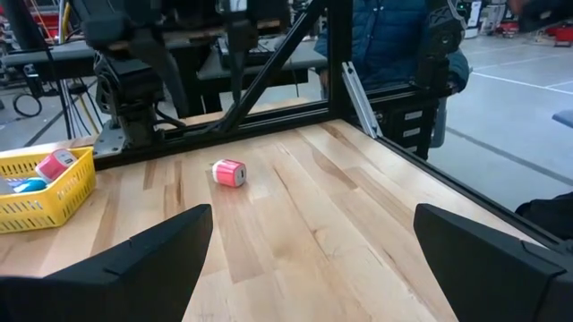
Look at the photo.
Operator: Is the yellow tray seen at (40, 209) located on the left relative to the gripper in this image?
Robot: Yes.
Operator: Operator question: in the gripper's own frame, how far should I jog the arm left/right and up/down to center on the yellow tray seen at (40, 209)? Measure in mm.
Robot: Left: 284 millimetres / down: 100 millimetres.
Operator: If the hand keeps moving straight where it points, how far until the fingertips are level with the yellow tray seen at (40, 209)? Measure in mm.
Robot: Approximately 181 millimetres.
